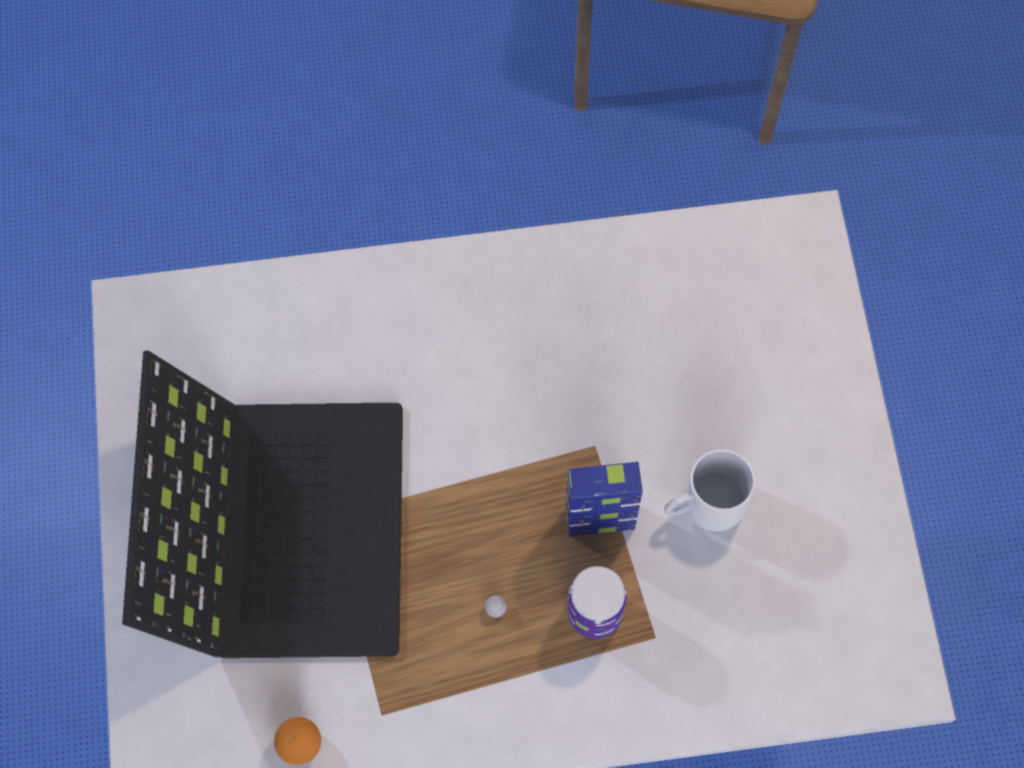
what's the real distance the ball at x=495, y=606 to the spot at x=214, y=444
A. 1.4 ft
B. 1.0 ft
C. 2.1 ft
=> A
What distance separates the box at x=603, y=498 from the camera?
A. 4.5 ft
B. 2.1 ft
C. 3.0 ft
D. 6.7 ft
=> D
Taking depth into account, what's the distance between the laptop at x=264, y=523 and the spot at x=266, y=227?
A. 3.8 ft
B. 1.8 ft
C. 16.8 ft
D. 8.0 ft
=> A
